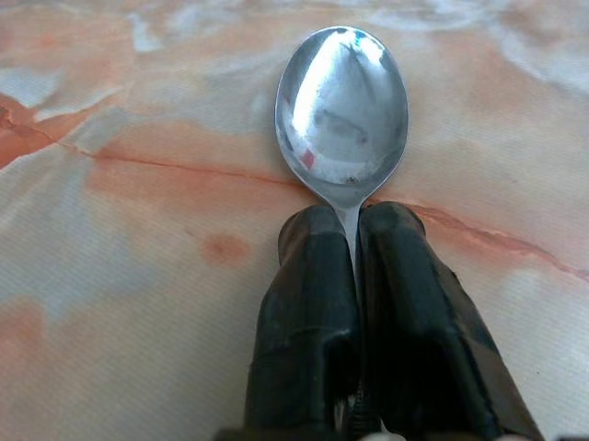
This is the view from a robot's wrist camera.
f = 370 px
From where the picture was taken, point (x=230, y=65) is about 140 millimetres away.
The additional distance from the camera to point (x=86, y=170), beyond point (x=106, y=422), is 37 millimetres.
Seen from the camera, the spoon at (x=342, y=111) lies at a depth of 124 millimetres.
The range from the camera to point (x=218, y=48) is 147 millimetres.
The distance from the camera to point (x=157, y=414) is 82 millimetres.
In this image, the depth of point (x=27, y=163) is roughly 122 millimetres.
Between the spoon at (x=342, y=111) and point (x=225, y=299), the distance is 72 millimetres.
